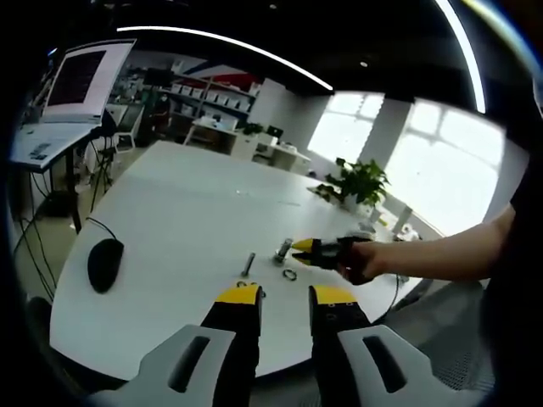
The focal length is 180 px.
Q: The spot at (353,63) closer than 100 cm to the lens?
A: no
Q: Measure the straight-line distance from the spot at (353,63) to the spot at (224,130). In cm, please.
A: 310.2 cm
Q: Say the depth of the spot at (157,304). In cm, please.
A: 18.9 cm
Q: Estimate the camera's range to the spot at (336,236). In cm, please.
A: 67.6 cm
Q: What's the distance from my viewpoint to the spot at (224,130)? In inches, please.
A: 117.2 in
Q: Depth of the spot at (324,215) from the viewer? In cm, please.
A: 83.1 cm
